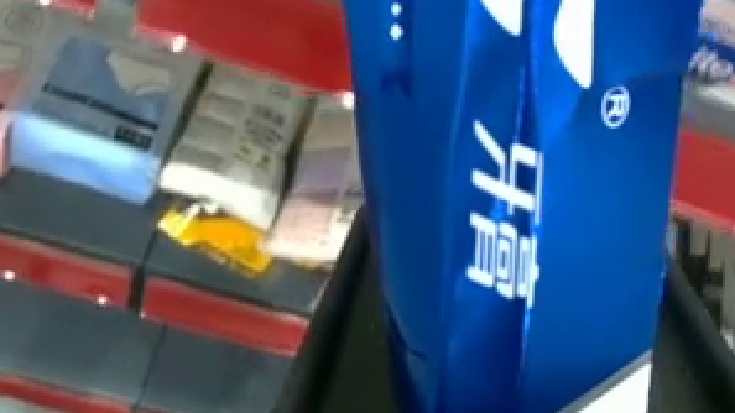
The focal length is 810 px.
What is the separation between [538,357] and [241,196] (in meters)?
0.64

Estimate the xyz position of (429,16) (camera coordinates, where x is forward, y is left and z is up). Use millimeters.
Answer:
(61, -4, 14)

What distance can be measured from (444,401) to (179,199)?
0.67 metres

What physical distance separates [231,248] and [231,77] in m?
0.15

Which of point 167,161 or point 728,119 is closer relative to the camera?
point 728,119

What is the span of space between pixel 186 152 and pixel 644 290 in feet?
2.15

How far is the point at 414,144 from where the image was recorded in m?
0.07

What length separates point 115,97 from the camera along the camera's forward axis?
70.1 cm

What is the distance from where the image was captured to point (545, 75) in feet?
0.20

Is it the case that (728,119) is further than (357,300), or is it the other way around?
(728,119)

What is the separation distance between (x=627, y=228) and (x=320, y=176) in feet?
2.13

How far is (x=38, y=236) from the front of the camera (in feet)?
2.26

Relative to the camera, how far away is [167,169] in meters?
0.69

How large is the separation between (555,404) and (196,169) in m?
0.64

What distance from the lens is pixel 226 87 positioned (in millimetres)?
739

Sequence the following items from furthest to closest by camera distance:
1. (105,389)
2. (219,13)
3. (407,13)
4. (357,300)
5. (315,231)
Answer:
(105,389)
(315,231)
(219,13)
(357,300)
(407,13)

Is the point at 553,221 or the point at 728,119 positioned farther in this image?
the point at 728,119

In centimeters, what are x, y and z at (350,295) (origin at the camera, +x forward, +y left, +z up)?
(9.9, 0.2, -1.1)

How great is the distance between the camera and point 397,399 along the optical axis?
0.254 feet

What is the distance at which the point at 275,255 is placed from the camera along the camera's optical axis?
71.5cm

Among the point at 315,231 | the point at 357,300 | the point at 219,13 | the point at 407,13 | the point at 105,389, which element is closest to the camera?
the point at 407,13

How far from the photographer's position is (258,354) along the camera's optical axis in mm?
1054

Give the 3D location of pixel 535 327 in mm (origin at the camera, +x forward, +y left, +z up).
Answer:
(67, -14, -10)
